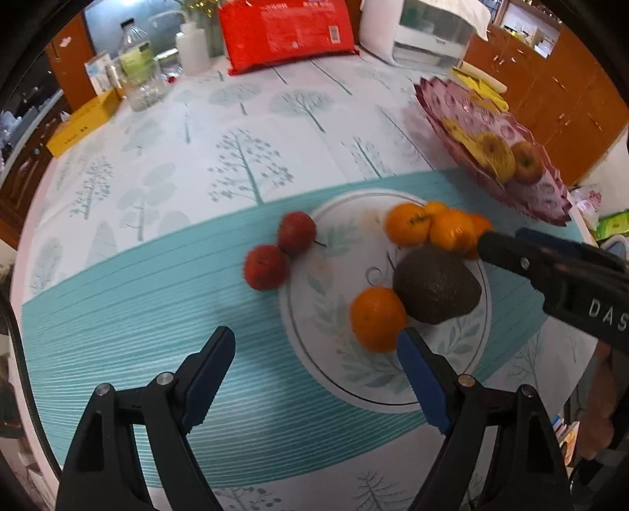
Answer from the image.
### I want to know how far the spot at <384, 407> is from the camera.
Roughly 15.7cm from the viewpoint.

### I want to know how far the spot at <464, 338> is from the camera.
Roughly 17.9cm from the viewpoint.

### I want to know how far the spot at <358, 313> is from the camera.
Roughly 15.0cm from the viewpoint.

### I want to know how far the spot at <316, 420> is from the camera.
Roughly 15.1cm from the viewpoint.

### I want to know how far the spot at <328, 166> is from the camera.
Roughly 23.9cm from the viewpoint.

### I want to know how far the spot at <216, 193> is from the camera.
Roughly 21.8cm from the viewpoint.

